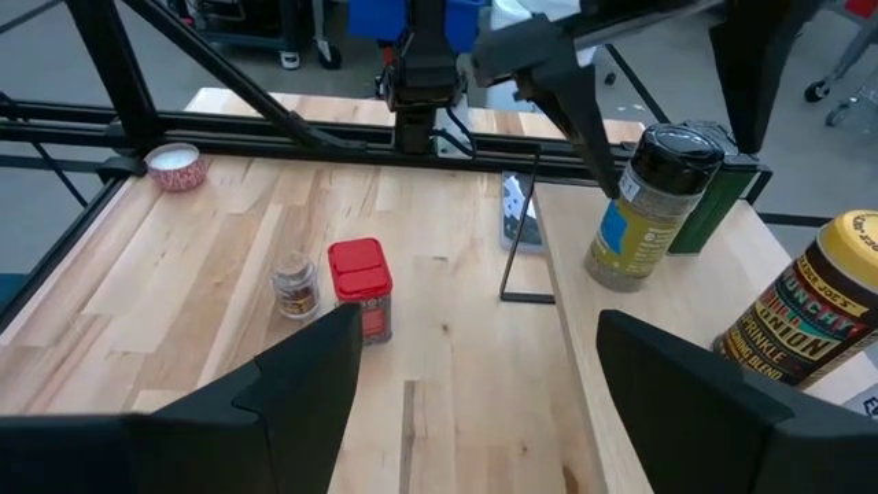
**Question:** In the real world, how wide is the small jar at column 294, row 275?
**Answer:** 0.04 meters

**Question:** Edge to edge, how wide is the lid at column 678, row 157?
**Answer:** 0.04 meters

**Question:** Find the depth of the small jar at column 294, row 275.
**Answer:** 0.40 meters

